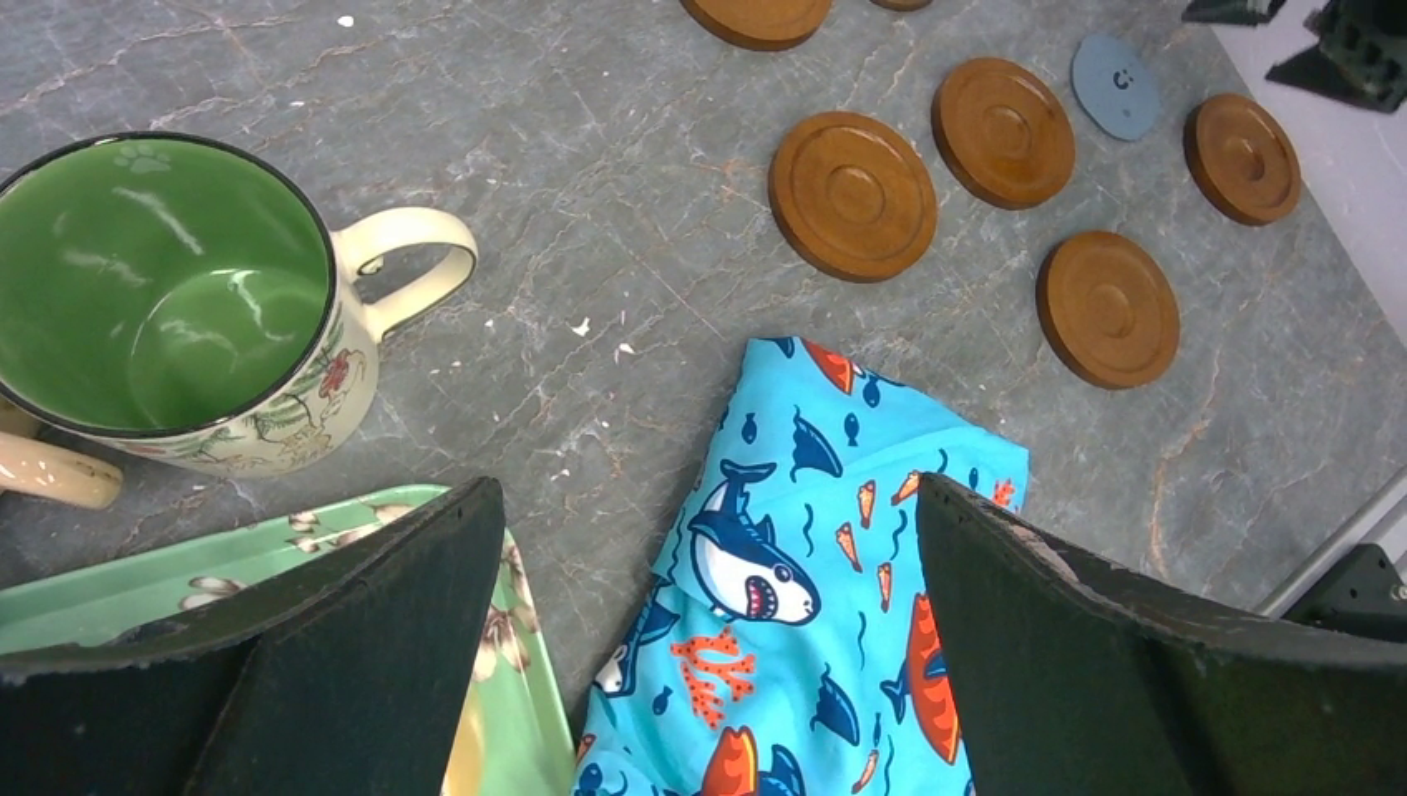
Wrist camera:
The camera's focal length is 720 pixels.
**Question:** Compute the norm of the vector from the ringed brown wooden coaster located at (1004,133) to the green-lined mug located at (193,332).
a) 301mm
b) 485mm
**Answer:** b)

**Question:** Camera-wise, the green-lined mug or the orange-brown ringed coaster located at (851,194), which is closer?
a) the green-lined mug
b) the orange-brown ringed coaster
**Answer:** a)

**Question:** What's the actual width across the orange-brown ringed coaster located at (851,194)?
a) 108mm
b) 168mm
**Answer:** a)

